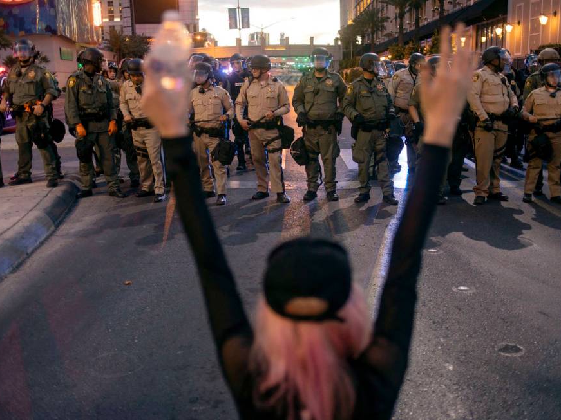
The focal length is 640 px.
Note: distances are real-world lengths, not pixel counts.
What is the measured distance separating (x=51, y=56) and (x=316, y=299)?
60741mm

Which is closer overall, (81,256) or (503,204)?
(81,256)

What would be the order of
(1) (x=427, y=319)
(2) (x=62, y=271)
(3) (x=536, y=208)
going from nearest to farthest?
1. (1) (x=427, y=319)
2. (2) (x=62, y=271)
3. (3) (x=536, y=208)

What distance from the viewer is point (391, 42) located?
6210 cm

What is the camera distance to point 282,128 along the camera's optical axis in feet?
31.1

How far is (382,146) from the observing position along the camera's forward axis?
9163 mm

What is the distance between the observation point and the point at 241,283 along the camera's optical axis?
5797 mm

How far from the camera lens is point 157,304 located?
5305 mm

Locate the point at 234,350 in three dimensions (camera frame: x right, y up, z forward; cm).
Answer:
(-11, -35, 159)

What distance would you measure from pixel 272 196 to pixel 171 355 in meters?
5.51

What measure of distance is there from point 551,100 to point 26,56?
760 cm

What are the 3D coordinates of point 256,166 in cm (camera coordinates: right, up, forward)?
(-36, 65, 960)

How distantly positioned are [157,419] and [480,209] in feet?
20.3

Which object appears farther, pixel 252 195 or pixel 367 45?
pixel 367 45

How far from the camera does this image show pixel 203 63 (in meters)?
9.12

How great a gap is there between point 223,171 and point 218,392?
5.70m

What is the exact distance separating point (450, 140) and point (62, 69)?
204 ft

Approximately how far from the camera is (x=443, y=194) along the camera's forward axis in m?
9.07

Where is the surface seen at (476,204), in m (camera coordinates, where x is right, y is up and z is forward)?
(2.71, 0.08, 8.85)

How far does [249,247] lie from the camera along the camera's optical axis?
6950 mm

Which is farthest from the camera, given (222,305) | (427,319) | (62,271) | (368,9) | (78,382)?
(368,9)

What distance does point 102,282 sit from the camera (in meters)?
5.91

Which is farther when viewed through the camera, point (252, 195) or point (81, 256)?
point (252, 195)
